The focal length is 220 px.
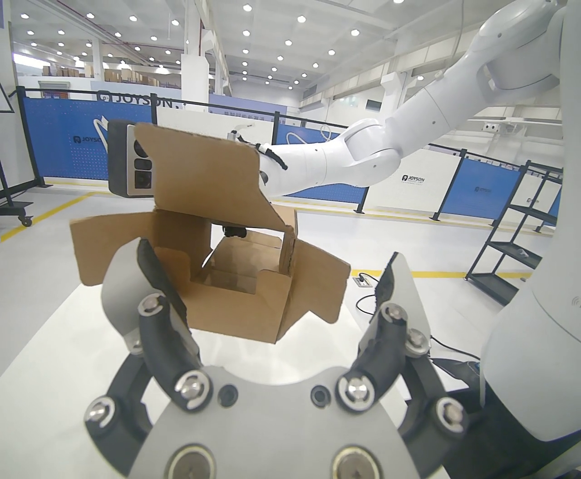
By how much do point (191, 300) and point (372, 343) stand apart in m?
0.106

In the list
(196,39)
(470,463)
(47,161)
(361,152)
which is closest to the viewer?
(361,152)

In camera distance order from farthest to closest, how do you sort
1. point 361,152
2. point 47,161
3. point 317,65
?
point 317,65 → point 47,161 → point 361,152

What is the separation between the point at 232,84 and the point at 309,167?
754.5 cm

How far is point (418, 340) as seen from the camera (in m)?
0.074

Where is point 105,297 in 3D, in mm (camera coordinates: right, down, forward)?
(-65, 20, 79)

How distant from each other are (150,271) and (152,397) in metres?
0.299

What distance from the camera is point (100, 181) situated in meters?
2.752

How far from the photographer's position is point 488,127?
4.163 metres

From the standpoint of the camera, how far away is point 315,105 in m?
6.435

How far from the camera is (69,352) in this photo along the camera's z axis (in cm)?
30.8

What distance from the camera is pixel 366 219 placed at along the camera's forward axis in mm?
3180

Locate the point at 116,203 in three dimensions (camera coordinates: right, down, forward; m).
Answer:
(-1.860, -0.459, 2.440)

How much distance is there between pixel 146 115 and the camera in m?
2.469

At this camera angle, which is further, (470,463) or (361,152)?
(470,463)

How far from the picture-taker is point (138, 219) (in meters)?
0.114

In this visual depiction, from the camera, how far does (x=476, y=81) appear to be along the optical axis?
0.964ft

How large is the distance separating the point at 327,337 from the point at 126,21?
6836mm

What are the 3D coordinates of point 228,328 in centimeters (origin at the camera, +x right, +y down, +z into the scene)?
(-3.2, 5.6, 14.4)

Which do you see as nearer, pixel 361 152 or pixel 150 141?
pixel 150 141

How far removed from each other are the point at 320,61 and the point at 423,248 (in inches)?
239.66

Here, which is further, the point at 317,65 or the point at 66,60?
the point at 317,65

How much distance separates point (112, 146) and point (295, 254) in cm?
19.0
